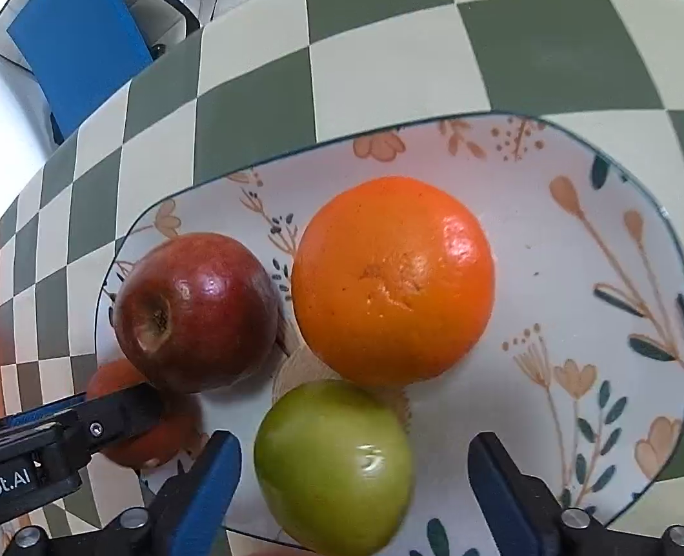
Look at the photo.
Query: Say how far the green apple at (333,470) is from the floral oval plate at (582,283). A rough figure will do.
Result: 4 in
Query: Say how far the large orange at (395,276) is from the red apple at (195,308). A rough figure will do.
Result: 3 in
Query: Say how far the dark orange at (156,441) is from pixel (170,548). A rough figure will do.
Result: 4 in
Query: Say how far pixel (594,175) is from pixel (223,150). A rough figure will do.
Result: 7 in
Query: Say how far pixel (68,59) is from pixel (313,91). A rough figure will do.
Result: 32 in
